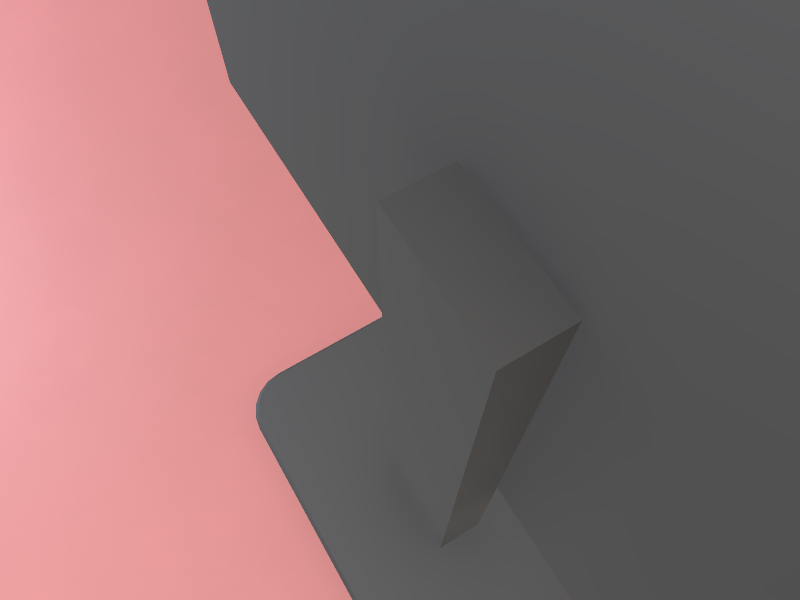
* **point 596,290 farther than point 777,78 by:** 0.07 m
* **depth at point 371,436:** 0.45 m
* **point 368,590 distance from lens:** 0.41 m
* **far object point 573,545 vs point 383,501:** Point 383,501
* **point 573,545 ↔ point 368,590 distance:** 0.16 m
